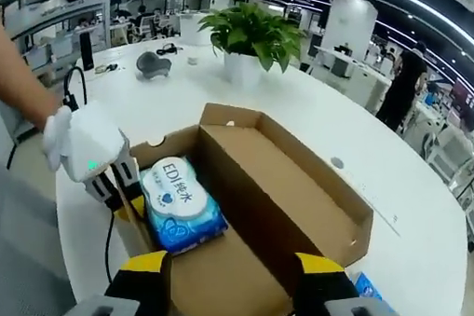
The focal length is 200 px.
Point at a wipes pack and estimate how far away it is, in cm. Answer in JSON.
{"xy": [178, 205], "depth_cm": 23.8}
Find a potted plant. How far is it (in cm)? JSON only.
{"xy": [252, 33], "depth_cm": 51.2}
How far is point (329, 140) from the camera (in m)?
0.50
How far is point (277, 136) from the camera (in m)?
0.38
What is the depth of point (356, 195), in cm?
27.5
